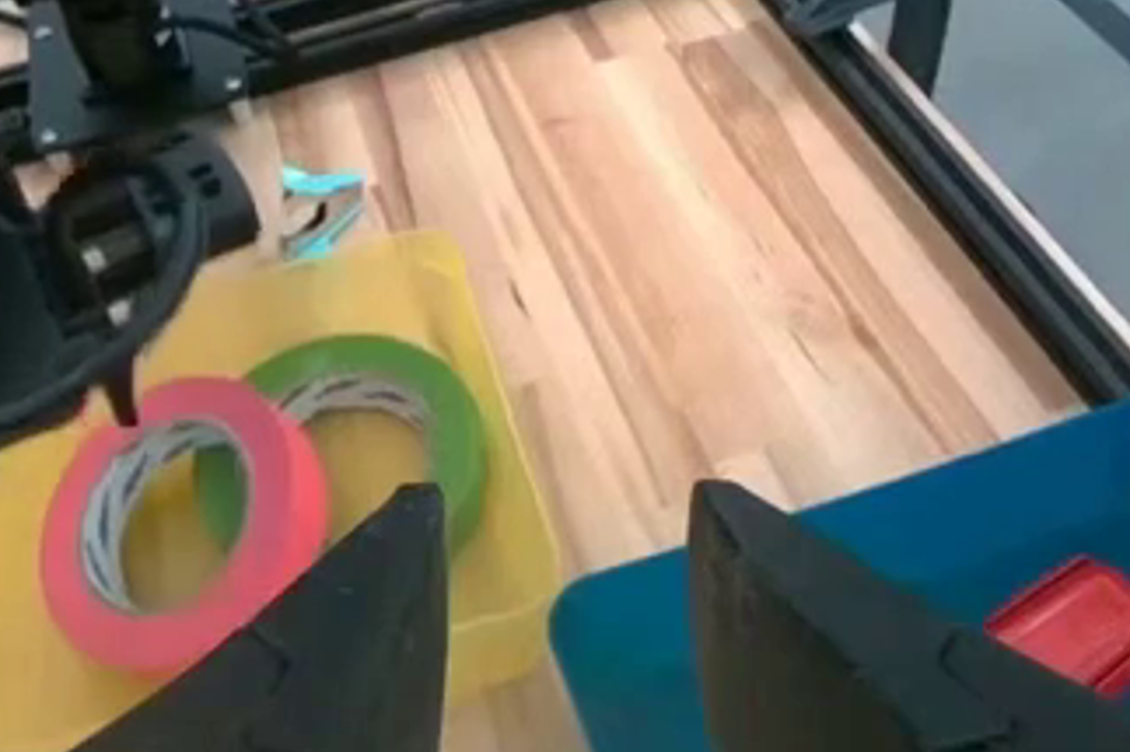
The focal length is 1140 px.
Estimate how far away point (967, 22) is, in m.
1.971
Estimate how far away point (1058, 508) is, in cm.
41.7
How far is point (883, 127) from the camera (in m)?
0.579
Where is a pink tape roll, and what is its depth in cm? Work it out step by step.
Position in the image: (211, 410)
Endpoints: (49, 614), (303, 433)
Apparent size = sqrt((303 - 49)**2 + (614 - 433)**2) = 312 px
Real size ~ 11.9 cm
Depth = focal length * real size / apparent size = 1140 * 11.9 / 312 = 43.5 cm
